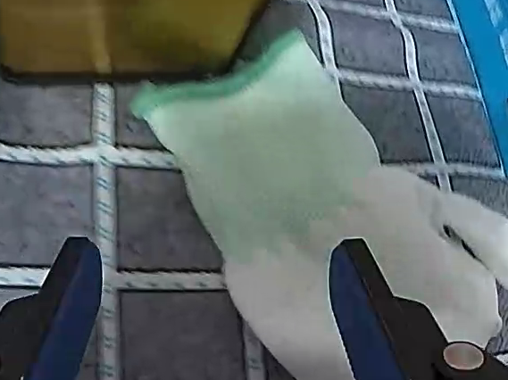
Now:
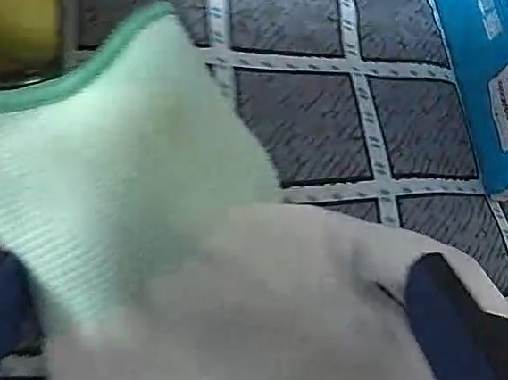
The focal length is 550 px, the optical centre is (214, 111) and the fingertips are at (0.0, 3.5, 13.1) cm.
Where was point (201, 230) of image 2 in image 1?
[338, 189]
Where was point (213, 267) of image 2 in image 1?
[347, 208]
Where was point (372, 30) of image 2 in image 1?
[426, 60]
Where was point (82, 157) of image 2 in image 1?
[256, 133]
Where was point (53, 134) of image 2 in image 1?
[232, 116]
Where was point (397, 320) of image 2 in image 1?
[462, 248]
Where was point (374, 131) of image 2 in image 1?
[431, 129]
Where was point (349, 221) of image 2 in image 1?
[430, 186]
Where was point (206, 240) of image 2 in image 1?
[342, 196]
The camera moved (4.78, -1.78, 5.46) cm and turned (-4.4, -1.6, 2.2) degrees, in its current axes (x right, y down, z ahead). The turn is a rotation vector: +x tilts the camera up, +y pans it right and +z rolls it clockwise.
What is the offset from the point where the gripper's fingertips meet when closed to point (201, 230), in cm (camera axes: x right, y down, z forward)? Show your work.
Match in image 1: (338, 189)
Lens distortion: small
Without the rotation = (338, 189) rotated by (4.4, 1.6, -2.2) degrees = (355, 142)
Parallax in x = 355 - 201 = 154 px
Pixels from centre = 355 - 214 = 141 px
Depth = (focal length * move right - pixels from centre * move ahead) / parallax = (550 * 4.78 - 141 * 5.46) / 154 = (2629 - 769.86) / 154 = 1859.14 / 154 = 12.1 cm
Right of the camera = (x - centre x) * depth / focal length = (201 - 214) * 12.1 / 550 = -0.3 cm
Down from the camera = (y - centre y) * depth / focal length = (230 - 111) * 12.1 / 550 = 2.6 cm
From the fingertips = (right, down, depth) - fingertips = (-0.3, 2.6, 12.1) - (0.0, 3.5, 13.1) = (-0.3, -0.9, -1.0) cm
Between the fingers? maybe
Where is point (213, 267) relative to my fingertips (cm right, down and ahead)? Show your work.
Match in image 1: (347, 208)
Lens distortion: small
Without the rotation = (347, 208) rotated by (4.4, 1.6, -2.2) degrees = (365, 160)
Parallax in x = 365 - 213 = 152 px
Pixels from centre = 365 - 214 = 151 px
Depth = (focal length * move right - pixels from centre * move ahead) / parallax = (550 * 4.78 - 151 * 5.46) / 152 = (2629 - 824.46) / 152 = 1804.54 / 152 = 11.9 cm
Right of the camera = (x - centre x) * depth / focal length = (213 - 214) * 11.9 / 550 = 0.0 cm
Down from the camera = (y - centre y) * depth / focal length = (267 - 111) * 11.9 / 550 = 3.4 cm
From the fingertips = (right, down, depth) - fingertips = (0.0, 3.4, 11.9) - (0.0, 3.5, 13.1) = (0.0, -0.1, -1.2) cm
Between the fingers? yes
